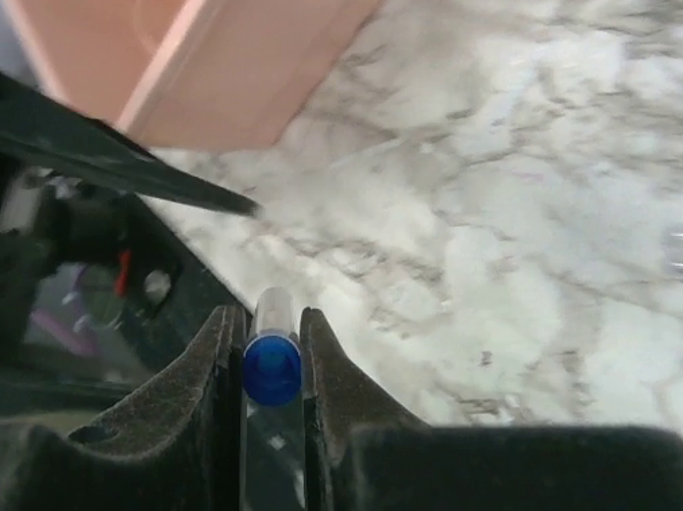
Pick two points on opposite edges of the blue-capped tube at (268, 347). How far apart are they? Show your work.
Actual size ≈ 1.0 cm
Edge pixels: (246, 347), (297, 347)
Apparent size = 297 − 246 = 51 px
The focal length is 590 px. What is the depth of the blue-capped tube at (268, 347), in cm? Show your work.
Distance = focal length × actual size ÷ apparent size = 590 × 1.0 ÷ 51 = 11.6 cm
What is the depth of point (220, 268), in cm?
48.1
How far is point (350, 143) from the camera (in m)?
0.40
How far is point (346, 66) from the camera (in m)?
0.40
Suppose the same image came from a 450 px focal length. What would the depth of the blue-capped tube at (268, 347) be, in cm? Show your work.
Distance = focal length × actual size ÷ apparent size = 450 × 1.0 ÷ 51 = 8.8 cm
